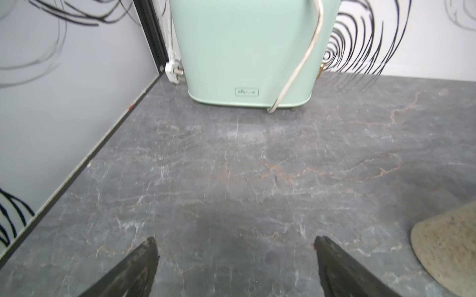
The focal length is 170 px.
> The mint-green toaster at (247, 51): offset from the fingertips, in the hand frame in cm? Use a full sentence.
For the jaws to reach the mint-green toaster at (247, 51), they need to travel 1.5 cm right, 9.8 cm up and 19.1 cm forward.
